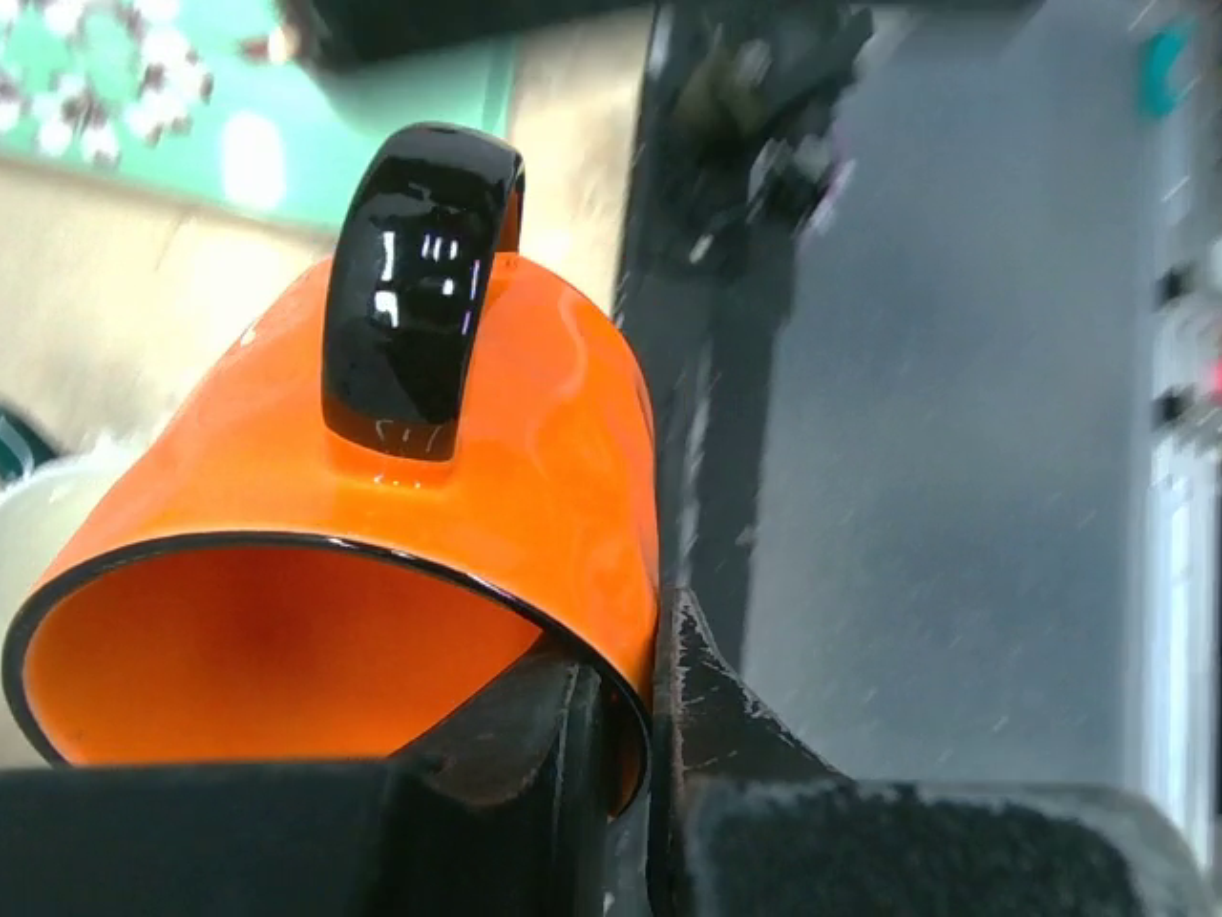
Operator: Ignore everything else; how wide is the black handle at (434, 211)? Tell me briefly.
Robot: Edge to edge, the black handle at (434, 211) spans 0.7 inches.
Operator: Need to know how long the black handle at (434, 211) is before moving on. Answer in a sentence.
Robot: A ruler laid along the black handle at (434, 211) would read about 1.6 inches.
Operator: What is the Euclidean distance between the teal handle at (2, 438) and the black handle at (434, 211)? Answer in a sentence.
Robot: A straight line from the teal handle at (2, 438) to the black handle at (434, 211) would be 11.3 inches long.
